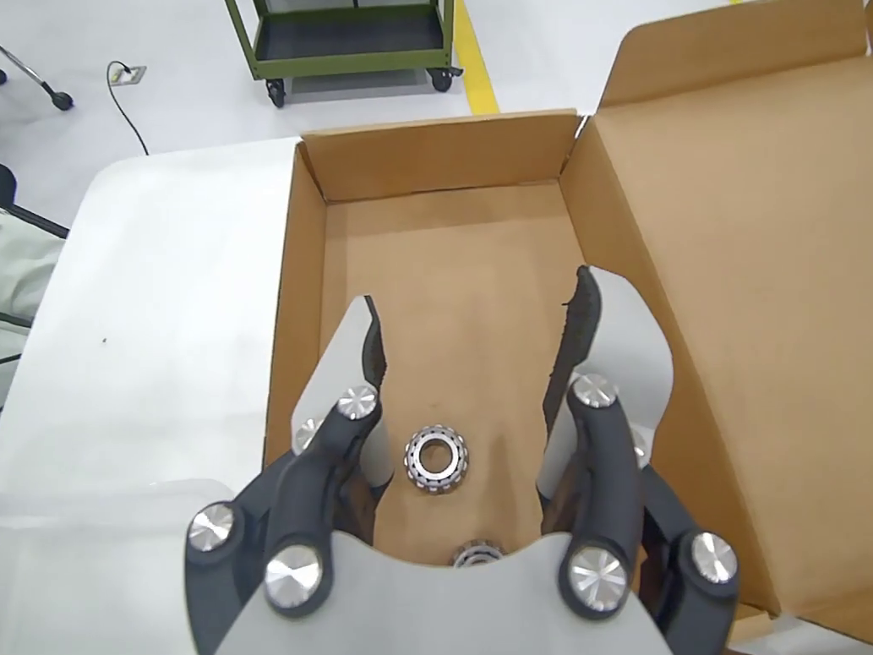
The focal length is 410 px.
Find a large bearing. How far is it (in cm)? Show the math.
Location: (433, 482)
Edges: (413, 435), (460, 482)
Apparent span = sqrt((460 - 413)**2 + (482 - 435)**2) = 66 px
True span ~ 3.7 cm
Depth = focal length * true span / apparent span = 410 * 3.7 / 66 = 23.0 cm
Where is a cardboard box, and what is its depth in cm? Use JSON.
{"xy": [828, 277], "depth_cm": 19.8}
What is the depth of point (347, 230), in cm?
32.2
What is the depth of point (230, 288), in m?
0.306
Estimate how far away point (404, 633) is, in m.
0.053
